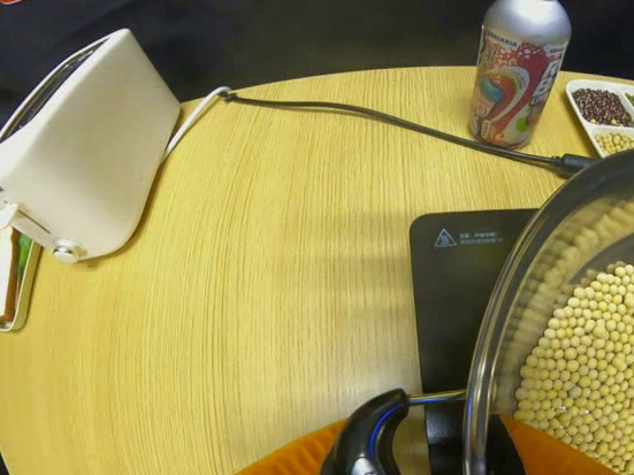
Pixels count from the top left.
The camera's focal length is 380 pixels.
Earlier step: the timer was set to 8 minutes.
Camera-wise, the black induction cooktop at column 449, row 275 or point column 577, row 116, which is closer? The black induction cooktop at column 449, row 275.
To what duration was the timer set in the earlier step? The timer was set to 8 minutes.
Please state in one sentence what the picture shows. The picture shows a wooden tabletop holding a white toaster, a metal bottle, a black cooktop and a transparent vessel of pale, round beans.
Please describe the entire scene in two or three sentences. A light wooden table with a curved edge stands against a dark background, with a white toaster on the left and a colourful metal bottle near the far edge. On the right, a transparent vessel containing pale beans is positioned over a black cooktop, and a divided white tray of beans lies beyond it. A dark cable runs across the far part of the table.
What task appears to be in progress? Handling a vessel of beans
What's the depth to point column 606, row 266? Round it. 16 cm.
Check whether the distance from the camera to the round wooden table at column 253, row 309 is below 62 cm. Yes.
How far from the camera would you say the metal bottle at column 520, row 68 is? Round it. 20 cm.
